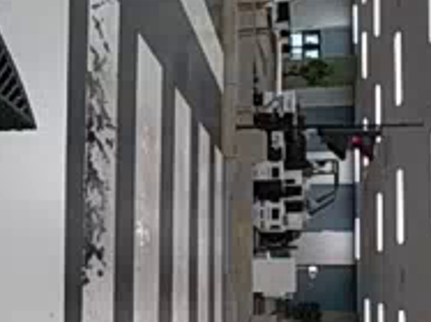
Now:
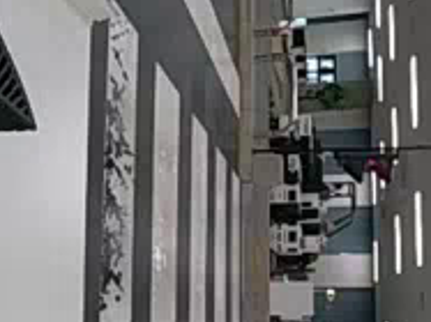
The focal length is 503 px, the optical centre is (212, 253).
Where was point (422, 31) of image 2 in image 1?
[408, 7]
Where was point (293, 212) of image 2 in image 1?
[277, 189]
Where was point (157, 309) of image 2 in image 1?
[140, 284]
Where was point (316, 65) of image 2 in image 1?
[301, 40]
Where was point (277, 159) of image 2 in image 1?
[261, 136]
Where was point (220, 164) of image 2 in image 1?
[203, 139]
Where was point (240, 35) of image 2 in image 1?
[224, 8]
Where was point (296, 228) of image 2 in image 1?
[279, 205]
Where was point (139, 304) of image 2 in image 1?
[122, 278]
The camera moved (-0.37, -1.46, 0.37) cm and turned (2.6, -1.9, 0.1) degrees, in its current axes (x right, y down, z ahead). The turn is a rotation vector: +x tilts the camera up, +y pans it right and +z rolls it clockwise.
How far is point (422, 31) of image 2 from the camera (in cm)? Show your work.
In image 1: (408, 7)
Lens distortion: small
Corrected for the turn = (408, 7) rotated by (-2.6, 1.9, -0.1) degrees = (423, 31)
Parallax in x = 423 − 422 = 1 px, too small to triangulate
Depth by eye ≈ 755.5 cm
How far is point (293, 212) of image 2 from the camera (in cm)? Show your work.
In image 1: (277, 189)
Lens distortion: small
Corrected for the turn = (277, 189) rotated by (-2.6, 1.9, -0.1) degrees = (294, 212)
Parallax in x = 294 − 293 = 1 px, too small to triangulate
Depth by eye ≈ 920.4 cm
